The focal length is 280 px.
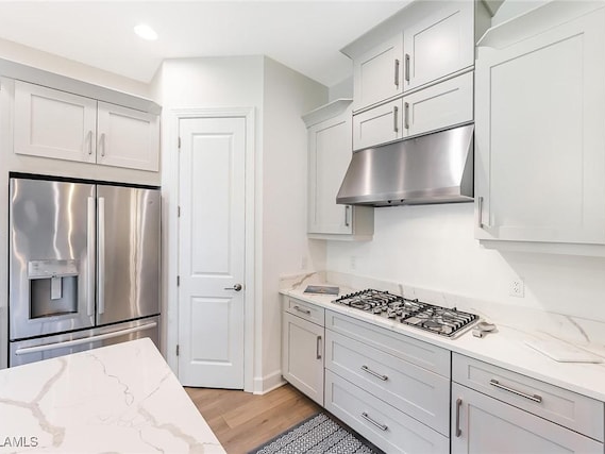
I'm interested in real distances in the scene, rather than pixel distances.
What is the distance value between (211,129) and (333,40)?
1222 millimetres

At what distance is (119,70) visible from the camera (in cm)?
262

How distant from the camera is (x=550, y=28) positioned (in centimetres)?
128

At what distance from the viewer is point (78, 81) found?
2113 mm

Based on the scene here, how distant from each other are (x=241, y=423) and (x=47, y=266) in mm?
1733

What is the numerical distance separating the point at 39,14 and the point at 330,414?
3.54 meters

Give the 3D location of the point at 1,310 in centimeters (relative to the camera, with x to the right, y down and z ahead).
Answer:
(-192, 54, 179)

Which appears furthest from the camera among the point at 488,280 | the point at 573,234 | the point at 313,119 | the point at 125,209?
the point at 313,119

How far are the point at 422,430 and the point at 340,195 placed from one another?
5.11 ft

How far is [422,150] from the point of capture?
1742 mm

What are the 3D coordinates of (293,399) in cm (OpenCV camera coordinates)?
(-7, 144, 233)

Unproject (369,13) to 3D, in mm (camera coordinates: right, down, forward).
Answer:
(448, -1428, 1858)

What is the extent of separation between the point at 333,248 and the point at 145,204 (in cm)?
174

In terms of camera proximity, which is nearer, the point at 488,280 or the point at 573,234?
the point at 573,234

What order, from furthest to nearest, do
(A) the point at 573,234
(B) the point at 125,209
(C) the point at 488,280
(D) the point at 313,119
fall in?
1. (D) the point at 313,119
2. (B) the point at 125,209
3. (C) the point at 488,280
4. (A) the point at 573,234

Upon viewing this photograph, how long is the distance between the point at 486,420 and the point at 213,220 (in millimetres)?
2203

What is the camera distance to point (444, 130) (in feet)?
5.51

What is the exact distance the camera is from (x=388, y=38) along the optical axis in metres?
1.96

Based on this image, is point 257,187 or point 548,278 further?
point 257,187

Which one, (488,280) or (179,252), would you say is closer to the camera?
(488,280)

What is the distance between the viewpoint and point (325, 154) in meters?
2.49

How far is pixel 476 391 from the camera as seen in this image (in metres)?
1.31

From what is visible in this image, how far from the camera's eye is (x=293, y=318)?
2.38 m
